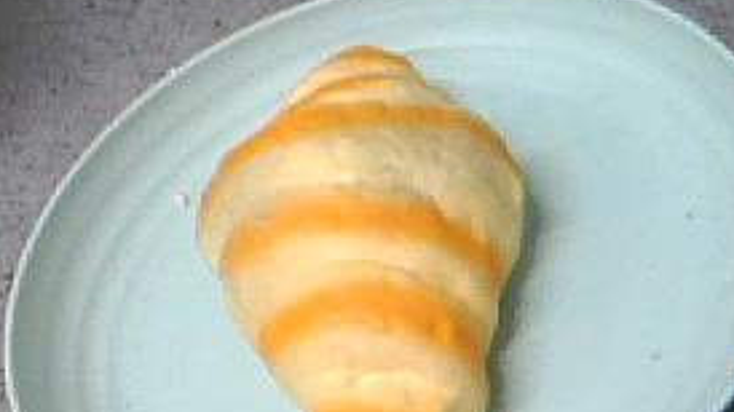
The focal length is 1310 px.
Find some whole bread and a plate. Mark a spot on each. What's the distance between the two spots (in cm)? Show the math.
Whole bread: at (362, 282), depth ≈ 29.7 cm
Plate: at (660, 151), depth ≈ 34.3 cm
Gap in the image plane ≈ 8.6 cm
Depth gap = 34.3 - 29.7 = 4.6 cm
Straight-line distance = √(gap in the image plane² + depth gap²) = √(8.6² + 4.6²) = 9.8 cm
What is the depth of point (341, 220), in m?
0.303
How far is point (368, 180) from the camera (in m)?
0.308
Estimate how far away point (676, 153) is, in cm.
33.9
